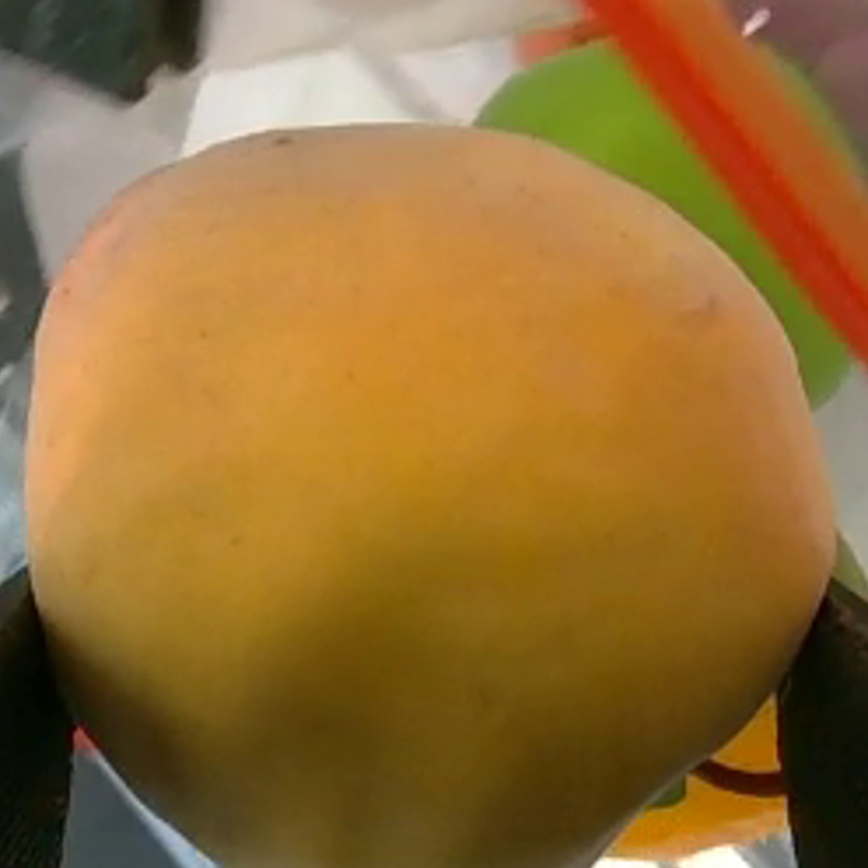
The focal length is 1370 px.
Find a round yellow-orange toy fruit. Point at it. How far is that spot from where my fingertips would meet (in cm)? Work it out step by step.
Where the fingertips would meet: at (424, 674), depth ≈ 14.9 cm
Round yellow-orange toy fruit: at (432, 509), depth ≈ 10.9 cm
Ahead = object depth - fingertip depth = 10.9 - 14.9 = -4.0 cm
Right of the fingertips ≈ 0.1 cm
Down from the fingertips ≈ -1.8 cm
Distance = √(ahead² + right² + down²) = √((-4.0)² + 0.1² + (-1.8)²) = 4.4 cm
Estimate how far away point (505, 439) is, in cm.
11.0
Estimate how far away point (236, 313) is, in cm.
11.4
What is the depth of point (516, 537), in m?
0.110
